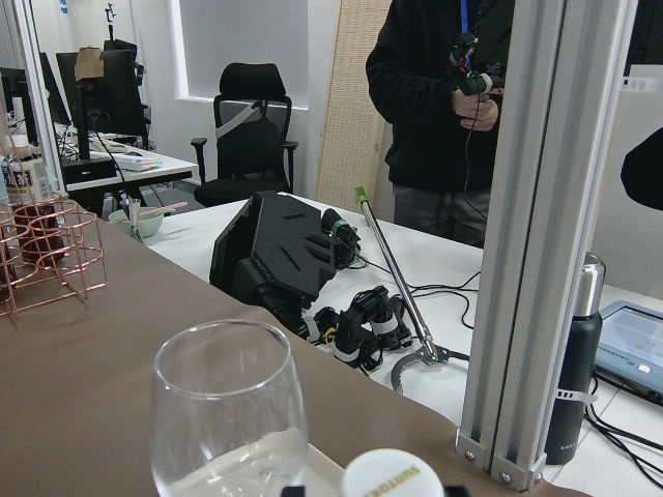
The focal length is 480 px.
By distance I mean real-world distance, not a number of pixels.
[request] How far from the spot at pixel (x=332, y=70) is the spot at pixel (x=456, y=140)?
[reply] 161.6 cm
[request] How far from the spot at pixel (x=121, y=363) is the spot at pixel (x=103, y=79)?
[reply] 168.7 cm
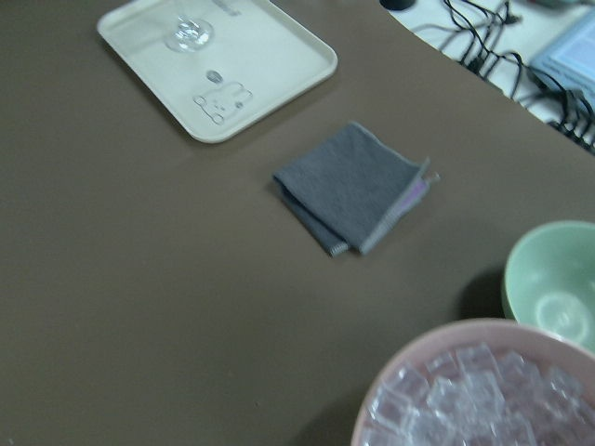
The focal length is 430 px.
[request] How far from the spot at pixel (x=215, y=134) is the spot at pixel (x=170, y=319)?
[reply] 21.5 cm
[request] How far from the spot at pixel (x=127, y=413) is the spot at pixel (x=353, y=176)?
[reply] 31.1 cm
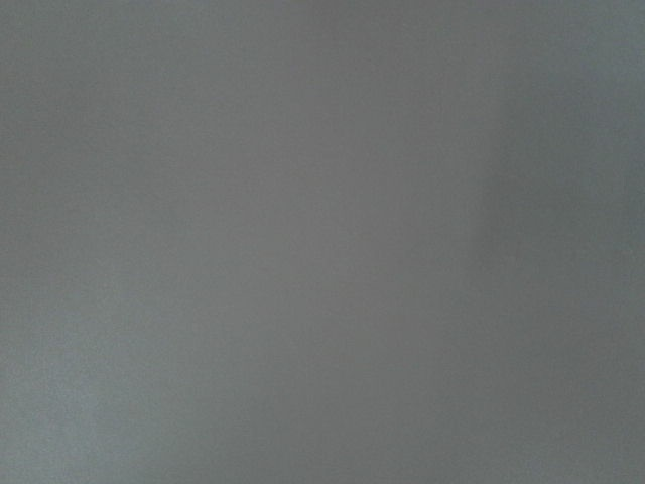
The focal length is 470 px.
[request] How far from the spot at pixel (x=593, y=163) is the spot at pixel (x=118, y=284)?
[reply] 33.3 cm
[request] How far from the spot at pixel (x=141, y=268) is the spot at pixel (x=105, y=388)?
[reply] 9.0 cm
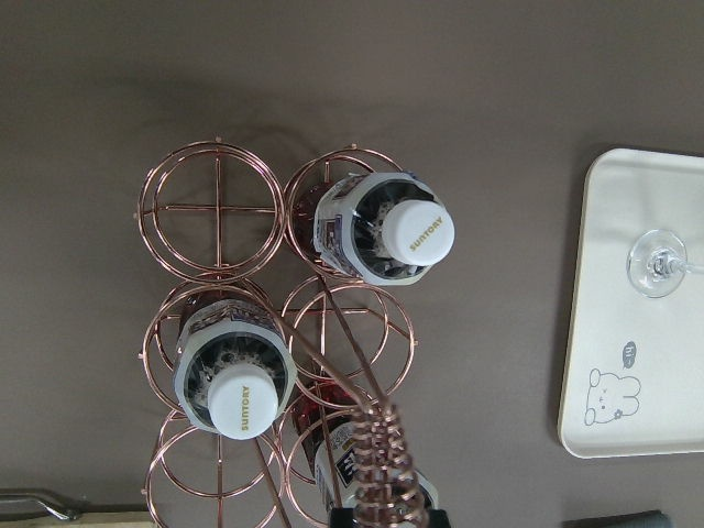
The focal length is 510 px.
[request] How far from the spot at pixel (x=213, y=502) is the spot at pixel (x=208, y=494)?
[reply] 1.9 cm
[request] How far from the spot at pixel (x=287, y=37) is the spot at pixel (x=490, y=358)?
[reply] 33.6 cm
